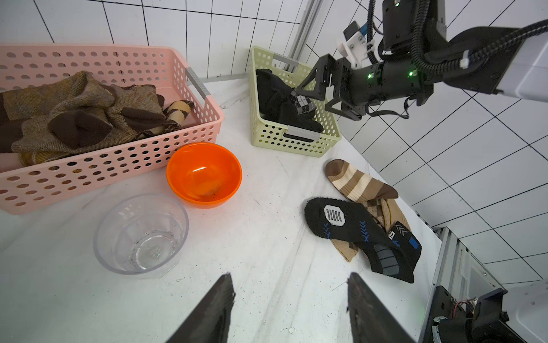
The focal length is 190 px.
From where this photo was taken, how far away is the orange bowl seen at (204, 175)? Approx. 343 mm.
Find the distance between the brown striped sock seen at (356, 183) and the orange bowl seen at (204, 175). Approx. 346 mm.
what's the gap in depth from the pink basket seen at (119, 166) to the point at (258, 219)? Approx. 80 mm.
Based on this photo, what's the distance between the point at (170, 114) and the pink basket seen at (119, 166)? Approx. 117 mm.
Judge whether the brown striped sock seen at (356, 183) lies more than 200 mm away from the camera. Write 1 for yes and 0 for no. 1
